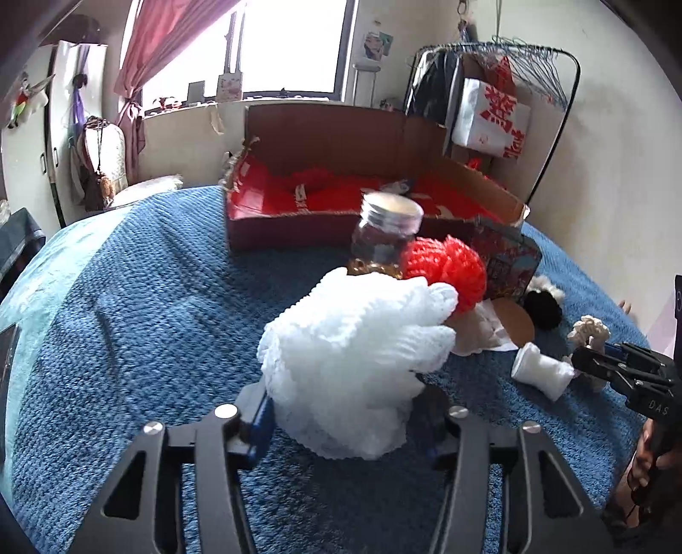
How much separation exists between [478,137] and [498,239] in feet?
3.233

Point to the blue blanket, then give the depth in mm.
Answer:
(128, 320), 150 mm

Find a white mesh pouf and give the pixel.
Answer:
[354,354]

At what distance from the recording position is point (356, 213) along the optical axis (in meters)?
0.220

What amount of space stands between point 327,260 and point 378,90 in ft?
6.080

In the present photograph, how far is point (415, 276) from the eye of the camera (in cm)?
17.4

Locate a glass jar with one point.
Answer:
(384,239)

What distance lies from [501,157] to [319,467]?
4.314ft

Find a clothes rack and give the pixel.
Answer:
(533, 64)

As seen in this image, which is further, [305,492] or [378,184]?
[378,184]

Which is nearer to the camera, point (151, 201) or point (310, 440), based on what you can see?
point (310, 440)

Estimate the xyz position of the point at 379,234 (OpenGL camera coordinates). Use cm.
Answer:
(2.4, 3.9, -16.2)

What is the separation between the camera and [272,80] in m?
1.337

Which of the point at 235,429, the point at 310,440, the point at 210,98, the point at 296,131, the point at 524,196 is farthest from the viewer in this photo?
the point at 210,98

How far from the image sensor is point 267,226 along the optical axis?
0.692 feet

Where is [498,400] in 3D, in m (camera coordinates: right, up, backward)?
(0.104, -0.069, -0.141)

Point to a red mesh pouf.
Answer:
[448, 264]

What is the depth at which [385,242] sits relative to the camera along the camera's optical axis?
16.4cm

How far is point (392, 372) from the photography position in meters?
0.083

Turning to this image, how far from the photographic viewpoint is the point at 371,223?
16.1 cm

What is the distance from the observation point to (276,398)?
8.7 centimetres

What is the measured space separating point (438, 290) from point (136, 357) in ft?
0.596
